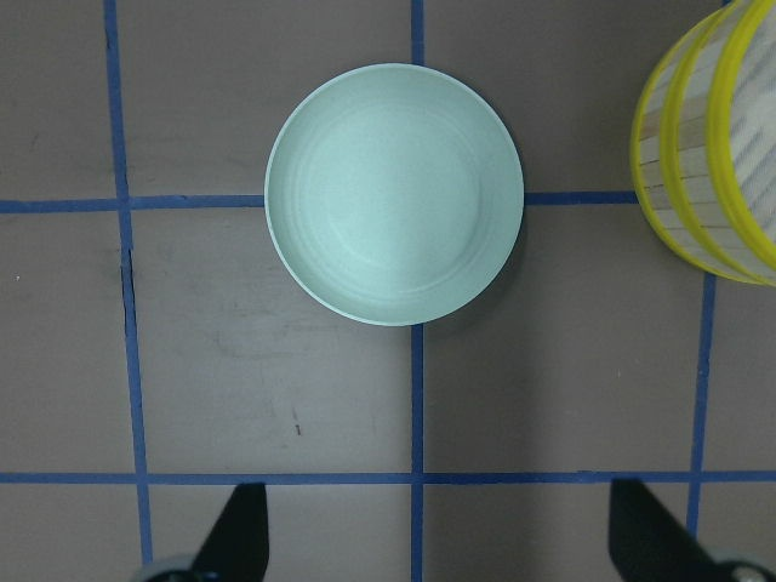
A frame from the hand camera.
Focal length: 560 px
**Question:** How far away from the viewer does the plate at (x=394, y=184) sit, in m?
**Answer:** 0.454 metres.

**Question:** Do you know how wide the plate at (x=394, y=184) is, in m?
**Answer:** 0.200 metres.

